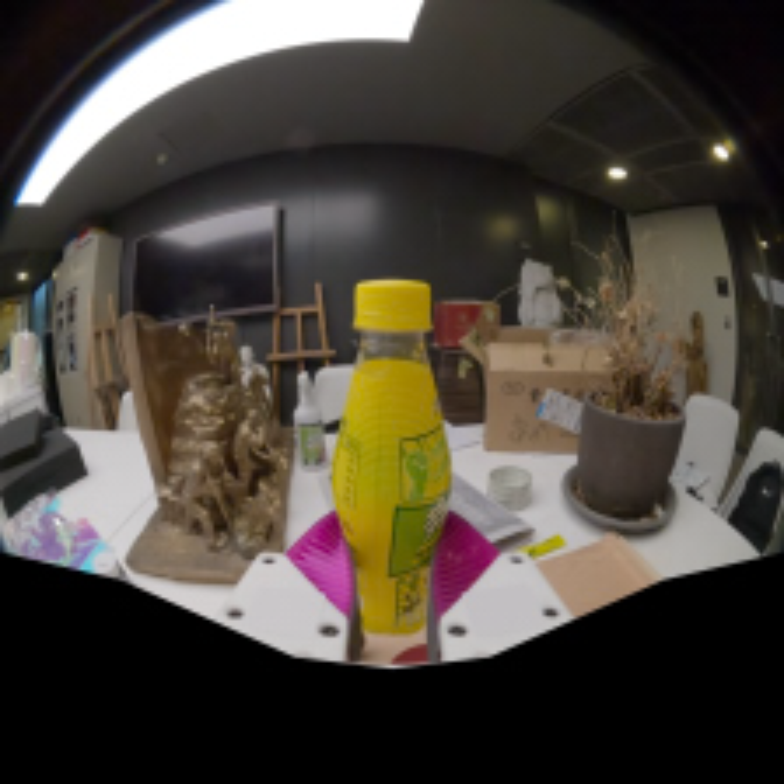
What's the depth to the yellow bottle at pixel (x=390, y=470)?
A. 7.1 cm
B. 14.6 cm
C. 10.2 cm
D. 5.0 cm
C
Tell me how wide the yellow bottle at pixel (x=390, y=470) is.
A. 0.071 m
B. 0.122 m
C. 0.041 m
C
